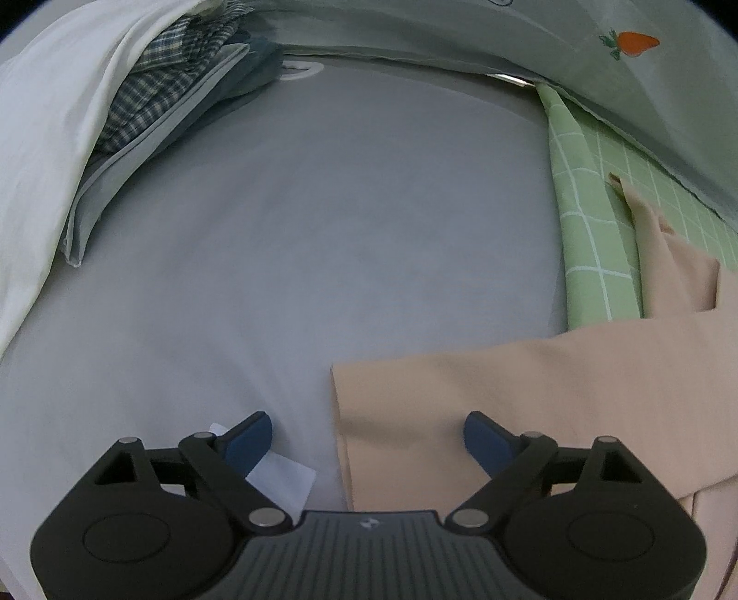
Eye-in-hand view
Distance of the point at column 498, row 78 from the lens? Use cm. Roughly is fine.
29 cm.

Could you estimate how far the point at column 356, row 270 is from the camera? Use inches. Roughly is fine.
8 in.

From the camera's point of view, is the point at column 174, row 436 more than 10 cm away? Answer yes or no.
Yes.

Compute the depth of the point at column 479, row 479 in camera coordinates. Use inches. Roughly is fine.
6 in.

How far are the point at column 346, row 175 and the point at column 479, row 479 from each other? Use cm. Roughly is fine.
21 cm.

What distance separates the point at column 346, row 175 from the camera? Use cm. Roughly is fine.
22 cm.

